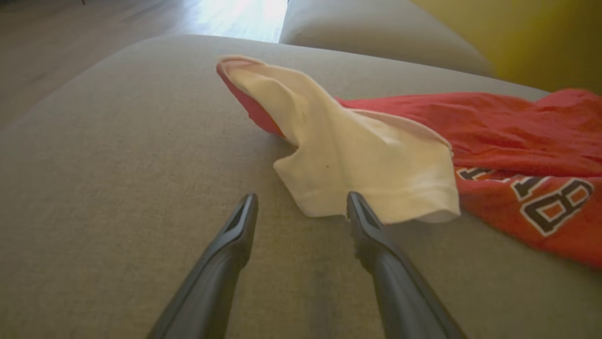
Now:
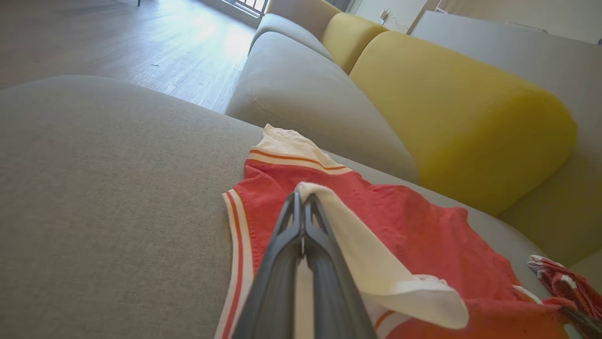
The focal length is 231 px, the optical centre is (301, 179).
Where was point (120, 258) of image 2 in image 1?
[215, 115]
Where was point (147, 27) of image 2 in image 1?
[194, 11]
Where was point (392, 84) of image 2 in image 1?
out of view
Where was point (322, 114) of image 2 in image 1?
[369, 29]
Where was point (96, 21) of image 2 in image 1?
[153, 19]
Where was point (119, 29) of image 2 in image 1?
[172, 20]
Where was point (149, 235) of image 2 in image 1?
[232, 104]
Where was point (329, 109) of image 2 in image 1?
[377, 24]
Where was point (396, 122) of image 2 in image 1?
[462, 26]
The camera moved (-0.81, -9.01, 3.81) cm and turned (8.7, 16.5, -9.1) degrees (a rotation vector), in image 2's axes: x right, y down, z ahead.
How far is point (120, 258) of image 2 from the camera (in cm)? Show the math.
In image 1: (215, 115)
Lens distortion: small
With the camera's turn undone = (215, 115) rotated by (-8.7, -16.5, 9.1) degrees = (144, 125)
Parallax in y = 125 - 258 = -133 px
Pixels from centre = 125 - 179 = -54 px
Depth = (focal length * move down - pixels from centre * move ahead) / parallax = (231 * (-9.01) - (-54) * 3.81) / (-133) = (-2081.31 - (-205.74)) / (-133) = -1875.57 / (-133) = 14.1 cm
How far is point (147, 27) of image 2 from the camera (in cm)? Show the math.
In image 1: (194, 11)
Lens distortion: too large to triangulate
Estimated depth ≈ 145.2 cm
